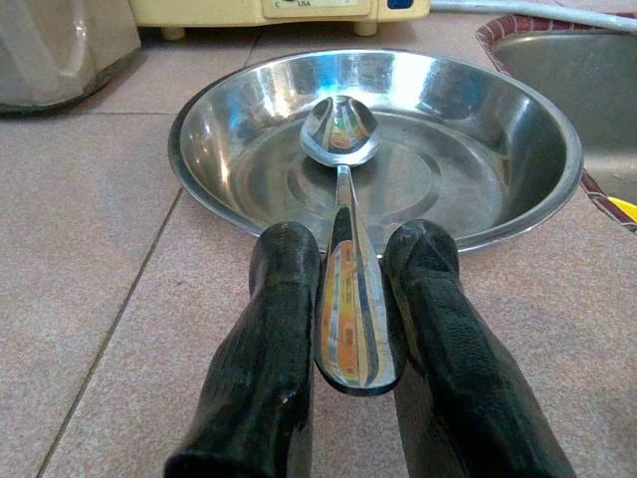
Question: How far is the spoon @ x=342, y=179 from me, looking through this camera? Tell me briefly.
Answer: Looks like 18.4 centimeters.

Question: How far is the spot at pixel x=230, y=105 from me, looking through this camera? Tell me briefly.
Answer: Looks like 20.0 centimeters.

Question: How far is the spot at pixel x=119, y=285 from me, looking through this camera? Tell me briefly.
Answer: Looks like 14.8 centimeters.

Question: How far is the spot at pixel x=333, y=423 from me, looking through this camera? Tell me briefly.
Answer: Looks like 10.9 centimeters.

Question: How far is the spot at pixel x=273, y=259 from me, looking through this camera? Tell me briefly.
Answer: Looks like 8.9 centimeters.

Question: How far is the spot at pixel x=181, y=58 from me, looking through this camera? Tell me briefly.
Answer: Looks like 30.3 centimeters.

Question: Please report the distance between the lens and the spot at pixel x=366, y=442. Tell me briefly.
Answer: It's roughly 10.5 centimeters from the lens.

